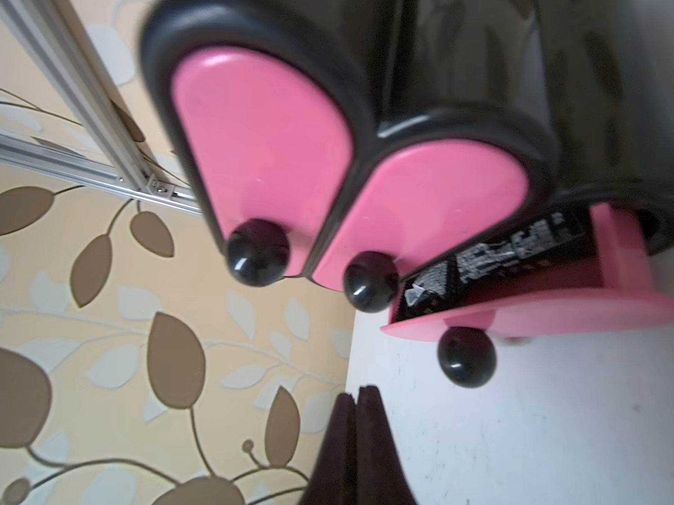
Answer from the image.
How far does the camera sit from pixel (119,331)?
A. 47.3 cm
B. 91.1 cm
A.
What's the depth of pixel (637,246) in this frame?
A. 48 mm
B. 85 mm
B.
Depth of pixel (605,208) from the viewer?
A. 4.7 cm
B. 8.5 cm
B.
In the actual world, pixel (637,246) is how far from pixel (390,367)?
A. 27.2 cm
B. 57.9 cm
A.
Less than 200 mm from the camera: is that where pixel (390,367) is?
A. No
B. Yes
A.
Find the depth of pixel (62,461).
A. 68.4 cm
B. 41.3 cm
B.
